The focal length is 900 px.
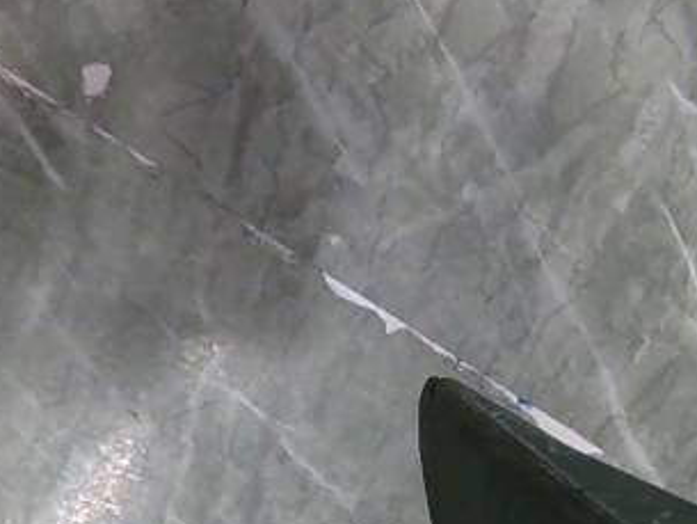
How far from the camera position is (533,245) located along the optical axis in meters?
0.212

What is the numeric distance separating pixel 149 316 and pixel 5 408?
3.7 centimetres

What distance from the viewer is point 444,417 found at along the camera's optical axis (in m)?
0.138

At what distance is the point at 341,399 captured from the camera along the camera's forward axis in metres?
0.208

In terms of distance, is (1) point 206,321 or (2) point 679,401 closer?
(1) point 206,321

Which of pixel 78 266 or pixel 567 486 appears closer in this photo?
pixel 567 486

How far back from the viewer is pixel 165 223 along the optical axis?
0.609 feet

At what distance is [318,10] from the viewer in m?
0.184

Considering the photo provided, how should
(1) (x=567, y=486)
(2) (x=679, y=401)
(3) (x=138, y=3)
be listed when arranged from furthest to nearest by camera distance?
(2) (x=679, y=401), (3) (x=138, y=3), (1) (x=567, y=486)

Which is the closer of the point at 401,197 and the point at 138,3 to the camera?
the point at 138,3

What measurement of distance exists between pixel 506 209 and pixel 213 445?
0.277 ft

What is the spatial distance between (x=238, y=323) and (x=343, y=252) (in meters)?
0.028

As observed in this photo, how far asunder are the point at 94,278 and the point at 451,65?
0.088 meters

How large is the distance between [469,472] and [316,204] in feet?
0.273

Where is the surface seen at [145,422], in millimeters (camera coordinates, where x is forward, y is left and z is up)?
(196, 45, -36)

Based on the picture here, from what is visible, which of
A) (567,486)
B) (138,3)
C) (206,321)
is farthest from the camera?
(206,321)

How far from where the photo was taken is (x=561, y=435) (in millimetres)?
228

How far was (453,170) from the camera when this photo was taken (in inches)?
7.95

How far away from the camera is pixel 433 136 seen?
0.199 metres

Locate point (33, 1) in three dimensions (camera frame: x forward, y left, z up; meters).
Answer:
(0.167, 0.061, 0.051)

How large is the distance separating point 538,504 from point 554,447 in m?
0.012

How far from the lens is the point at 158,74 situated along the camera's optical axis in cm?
17.8

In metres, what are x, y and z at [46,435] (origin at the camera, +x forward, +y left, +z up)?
(0.190, 0.066, -0.038)
